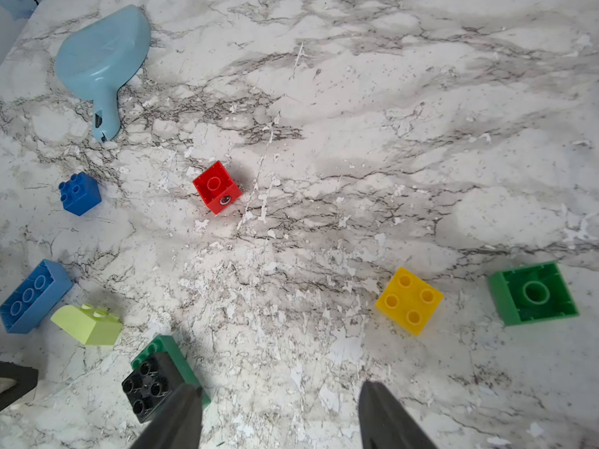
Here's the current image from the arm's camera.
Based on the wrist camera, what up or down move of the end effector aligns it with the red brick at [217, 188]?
0.7 centimeters up
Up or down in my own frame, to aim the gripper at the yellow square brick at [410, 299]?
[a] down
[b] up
[a] down
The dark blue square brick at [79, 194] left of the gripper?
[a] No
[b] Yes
[b] Yes
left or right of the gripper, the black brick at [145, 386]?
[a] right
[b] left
[b] left
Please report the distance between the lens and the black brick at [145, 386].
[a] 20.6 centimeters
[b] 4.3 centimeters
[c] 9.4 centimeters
[a] 20.6 centimeters
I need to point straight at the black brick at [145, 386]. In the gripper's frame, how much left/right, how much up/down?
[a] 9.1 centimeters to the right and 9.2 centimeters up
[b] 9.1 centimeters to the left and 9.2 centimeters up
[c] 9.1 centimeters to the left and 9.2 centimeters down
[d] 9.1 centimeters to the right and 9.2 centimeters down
[c] 9.1 centimeters to the left and 9.2 centimeters down
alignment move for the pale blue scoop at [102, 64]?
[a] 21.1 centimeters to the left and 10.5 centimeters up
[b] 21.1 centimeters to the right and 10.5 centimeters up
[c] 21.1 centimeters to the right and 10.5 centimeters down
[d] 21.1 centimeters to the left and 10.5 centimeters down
[a] 21.1 centimeters to the left and 10.5 centimeters up
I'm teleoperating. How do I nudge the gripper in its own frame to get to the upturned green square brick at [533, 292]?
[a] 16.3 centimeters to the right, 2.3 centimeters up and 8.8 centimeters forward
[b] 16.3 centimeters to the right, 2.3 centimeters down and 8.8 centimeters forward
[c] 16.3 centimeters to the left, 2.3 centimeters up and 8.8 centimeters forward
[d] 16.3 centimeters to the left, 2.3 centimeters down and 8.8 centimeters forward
[b] 16.3 centimeters to the right, 2.3 centimeters down and 8.8 centimeters forward
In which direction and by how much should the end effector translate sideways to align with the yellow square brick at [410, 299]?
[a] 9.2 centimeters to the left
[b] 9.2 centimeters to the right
[b] 9.2 centimeters to the right
